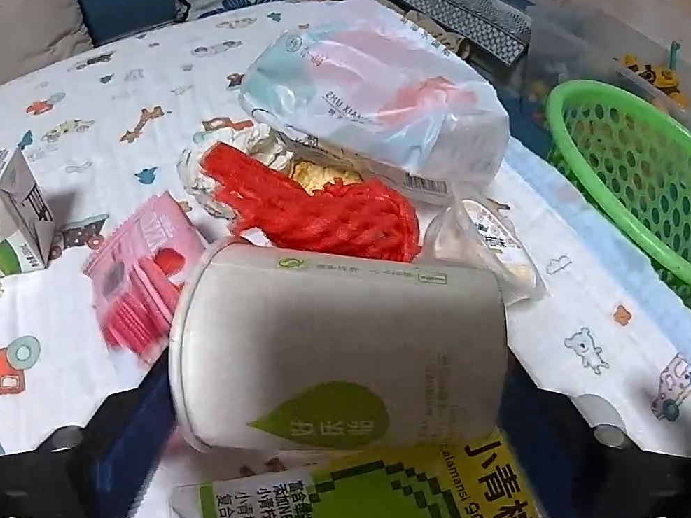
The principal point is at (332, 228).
> Hey, could you tell me where the white paper cup sits relative to the gripper camera? Give me x, y, z in cm, with the axes defined as x right, y down, z forward.
(-1.0, 2.6, 9.6)
